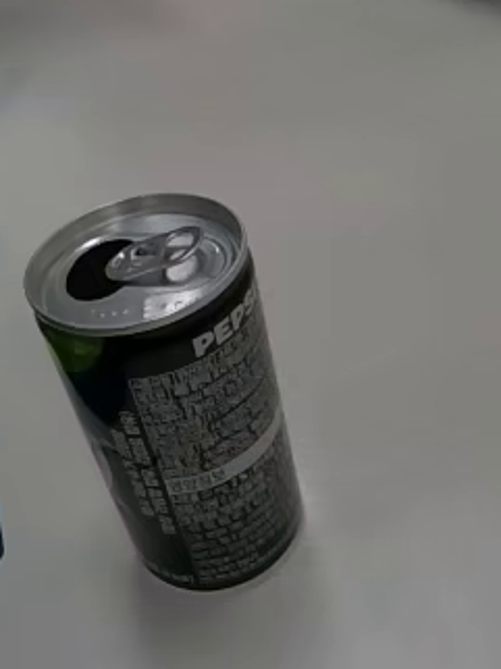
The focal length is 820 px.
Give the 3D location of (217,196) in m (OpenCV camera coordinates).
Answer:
(-0.016, -0.068, 0.398)

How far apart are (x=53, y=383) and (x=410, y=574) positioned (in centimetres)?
15.0

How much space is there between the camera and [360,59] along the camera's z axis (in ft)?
1.636

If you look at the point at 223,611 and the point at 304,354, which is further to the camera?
the point at 304,354

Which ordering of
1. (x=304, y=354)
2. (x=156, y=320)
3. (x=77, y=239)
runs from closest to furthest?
1. (x=156, y=320)
2. (x=77, y=239)
3. (x=304, y=354)

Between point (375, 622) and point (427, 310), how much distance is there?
0.131 m

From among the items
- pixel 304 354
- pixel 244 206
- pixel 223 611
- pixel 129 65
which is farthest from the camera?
pixel 129 65

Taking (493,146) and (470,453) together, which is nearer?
(470,453)

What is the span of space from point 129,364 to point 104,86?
39.1 cm

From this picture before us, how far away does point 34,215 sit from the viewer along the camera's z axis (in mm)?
407

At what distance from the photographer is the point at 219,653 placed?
219 millimetres

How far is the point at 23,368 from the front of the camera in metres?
0.317

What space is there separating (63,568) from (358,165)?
244 mm

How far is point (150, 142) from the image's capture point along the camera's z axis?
45.2 cm

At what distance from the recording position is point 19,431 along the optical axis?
0.291 metres

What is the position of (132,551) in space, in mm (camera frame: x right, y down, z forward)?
(-34, 63, 247)

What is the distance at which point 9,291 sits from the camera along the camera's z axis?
358 mm

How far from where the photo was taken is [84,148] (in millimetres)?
457

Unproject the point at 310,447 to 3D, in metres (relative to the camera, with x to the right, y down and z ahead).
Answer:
(0.020, 0.036, 0.269)

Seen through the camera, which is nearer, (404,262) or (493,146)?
(404,262)

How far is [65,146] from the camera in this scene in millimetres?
462

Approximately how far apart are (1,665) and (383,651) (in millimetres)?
100

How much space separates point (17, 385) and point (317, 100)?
0.818ft
